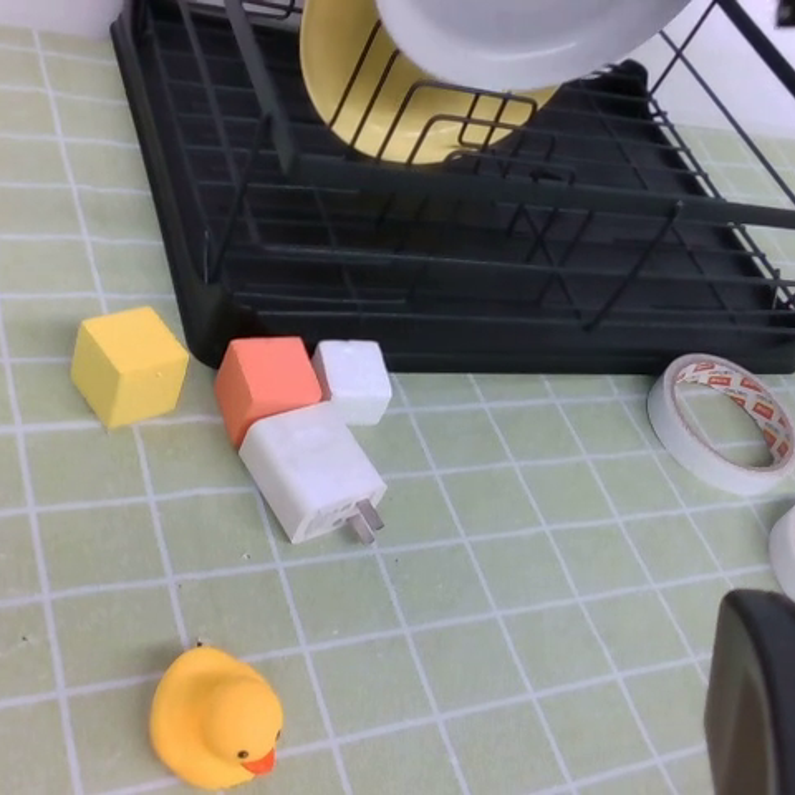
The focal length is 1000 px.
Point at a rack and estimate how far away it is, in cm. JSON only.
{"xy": [572, 244], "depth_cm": 65.4}
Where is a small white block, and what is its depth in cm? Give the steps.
Pixel: (348, 365)
Endpoints: (342, 342), (367, 425)
Apparent span = √((367 - 342)² + (425 - 342)²) = 87 px
Physical span ≈ 4.3 cm
Distance from the camera = focal length × physical span / apparent span = 1000 × 4.3 / 87 = 49.4 cm
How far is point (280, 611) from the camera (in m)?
0.42
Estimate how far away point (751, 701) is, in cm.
9.8
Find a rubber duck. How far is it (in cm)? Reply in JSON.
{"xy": [216, 711], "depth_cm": 35.2}
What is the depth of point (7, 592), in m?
0.39
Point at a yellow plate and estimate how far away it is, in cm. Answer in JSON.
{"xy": [337, 25], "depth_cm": 55.7}
